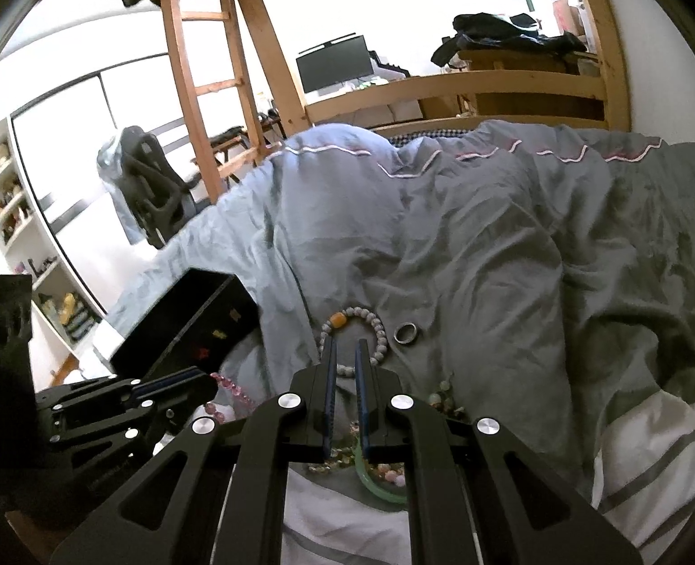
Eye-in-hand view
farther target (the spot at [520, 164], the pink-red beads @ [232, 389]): The spot at [520, 164]
